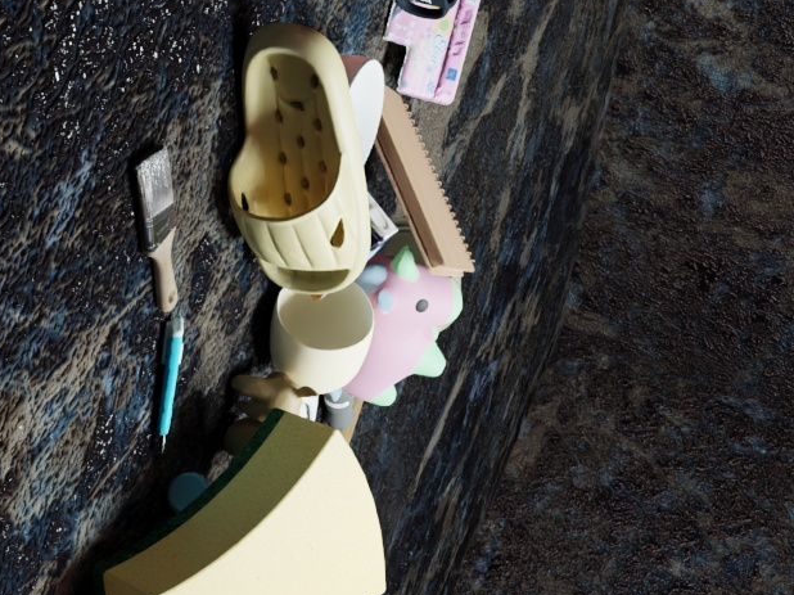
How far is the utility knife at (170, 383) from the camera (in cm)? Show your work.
Edge pixels: (176, 308), (166, 435)
Physical size across the line of sight: about 10.3 cm
Size in the image = sqrt((176 - 166)^2 + (435 - 308)^2) = 127 px
Focal length: about 1180 px
Distance from the camera = focal length * physical size / size in the image = 1180 * 10.3 / 127 = 95.7 cm
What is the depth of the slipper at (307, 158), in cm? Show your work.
Edge pixels: (299, 24), (299, 292)
Physical size across the line of sight: about 21.4 cm
Size in the image = 292 - 24 = 268 px
Distance from the camera = focal length * physical size / size in the image = 1180 * 21.4 / 268 = 94.2 cm
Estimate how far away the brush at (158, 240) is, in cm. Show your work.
Edge pixels: (151, 154), (169, 312)
Physical size across the line of sight: about 11.6 cm
Size in the image = sqrt((169 - 151)^2 + (312 - 154)^2) = 159 px
Distance from the camera = focal length * physical size / size in the image = 1180 * 11.6 / 159 = 86.1 cm
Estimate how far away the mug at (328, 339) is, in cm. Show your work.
Edge pixels: (321, 295), (321, 394)
Physical size across the line of sight: about 9.7 cm
Size in the image = 394 - 295 = 99 px
Distance from the camera = focal length * physical size / size in the image = 1180 * 9.7 / 99 = 115.6 cm
